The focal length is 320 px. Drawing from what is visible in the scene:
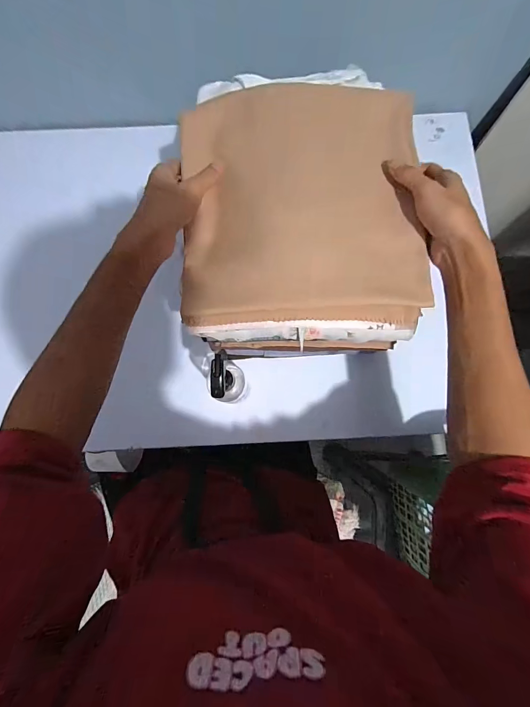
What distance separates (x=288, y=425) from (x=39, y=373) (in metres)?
0.350

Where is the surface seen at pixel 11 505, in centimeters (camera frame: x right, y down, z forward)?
(-19.0, 11.3, 23.9)

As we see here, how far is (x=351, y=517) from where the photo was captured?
60.5 cm

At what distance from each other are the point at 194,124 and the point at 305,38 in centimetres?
39.3

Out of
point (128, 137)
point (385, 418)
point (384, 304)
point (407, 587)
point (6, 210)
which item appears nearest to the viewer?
point (407, 587)

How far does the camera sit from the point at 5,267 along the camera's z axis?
1.794 feet

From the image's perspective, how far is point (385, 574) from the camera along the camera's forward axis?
0.309 m

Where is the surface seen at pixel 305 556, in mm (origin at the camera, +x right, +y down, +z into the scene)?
(44, 224, 352)

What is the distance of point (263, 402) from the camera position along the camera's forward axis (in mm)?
535

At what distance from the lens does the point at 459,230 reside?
31.0 centimetres

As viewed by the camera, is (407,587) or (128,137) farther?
(128,137)

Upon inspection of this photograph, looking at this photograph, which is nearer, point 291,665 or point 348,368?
point 291,665

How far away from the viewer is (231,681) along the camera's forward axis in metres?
0.203

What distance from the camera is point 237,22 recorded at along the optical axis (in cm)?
54.5

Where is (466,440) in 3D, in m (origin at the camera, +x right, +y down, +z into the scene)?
(0.200, 0.087, 0.318)

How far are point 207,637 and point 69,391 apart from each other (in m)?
0.228

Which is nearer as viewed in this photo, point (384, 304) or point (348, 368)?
point (384, 304)

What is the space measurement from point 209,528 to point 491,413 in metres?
0.377

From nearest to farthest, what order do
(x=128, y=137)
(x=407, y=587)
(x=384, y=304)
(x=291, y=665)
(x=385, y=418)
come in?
(x=291, y=665) → (x=407, y=587) → (x=384, y=304) → (x=385, y=418) → (x=128, y=137)

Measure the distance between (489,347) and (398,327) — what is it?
87mm

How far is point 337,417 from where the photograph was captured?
510mm

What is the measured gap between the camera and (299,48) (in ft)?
1.899

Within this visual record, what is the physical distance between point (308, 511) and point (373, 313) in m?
0.327
